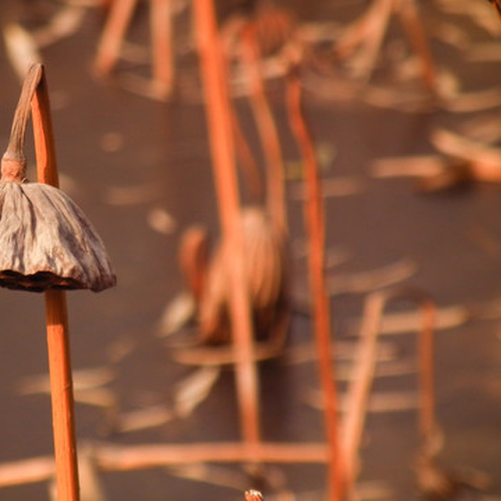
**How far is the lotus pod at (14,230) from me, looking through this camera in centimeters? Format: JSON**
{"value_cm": 59.1}

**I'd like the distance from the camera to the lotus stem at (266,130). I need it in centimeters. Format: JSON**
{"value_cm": 118.6}

